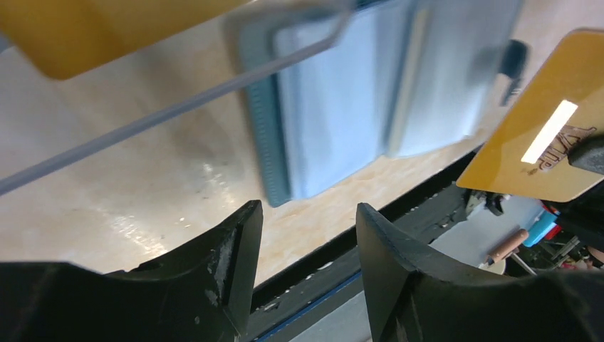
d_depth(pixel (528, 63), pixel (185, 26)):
141 millimetres
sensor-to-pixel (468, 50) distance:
156 millimetres
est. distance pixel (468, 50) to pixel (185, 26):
135 millimetres
